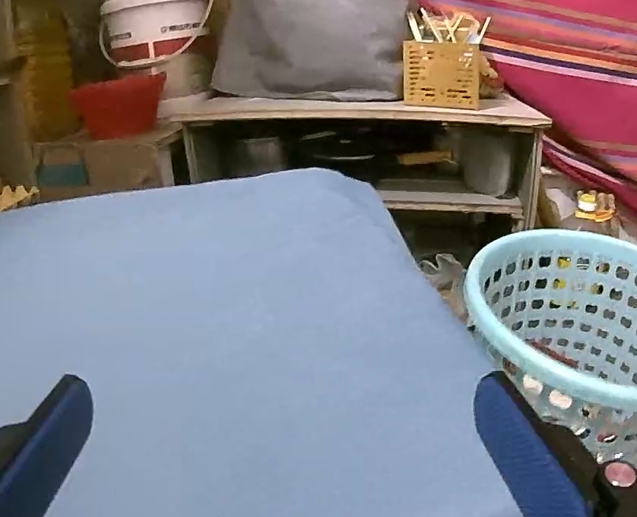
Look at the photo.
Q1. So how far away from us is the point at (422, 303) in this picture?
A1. 37.2cm.

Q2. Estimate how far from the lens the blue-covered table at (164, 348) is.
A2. 33.1cm.

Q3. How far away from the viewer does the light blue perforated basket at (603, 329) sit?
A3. 44.4cm.

